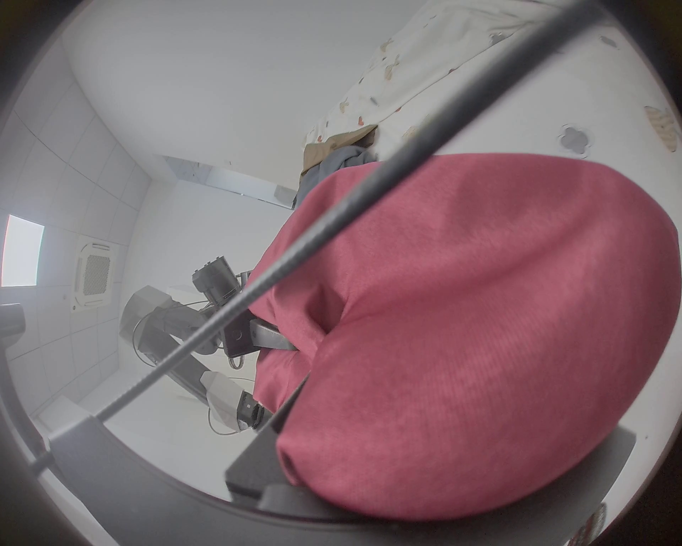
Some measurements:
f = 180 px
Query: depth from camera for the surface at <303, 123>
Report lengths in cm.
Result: 103.5
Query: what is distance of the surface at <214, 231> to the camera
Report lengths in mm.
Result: 2579
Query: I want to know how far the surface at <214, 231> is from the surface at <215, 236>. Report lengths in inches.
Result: 4.0
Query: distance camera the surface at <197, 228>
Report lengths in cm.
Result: 242.2
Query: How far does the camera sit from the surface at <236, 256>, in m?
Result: 2.663
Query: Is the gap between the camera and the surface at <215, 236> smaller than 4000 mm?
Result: Yes.
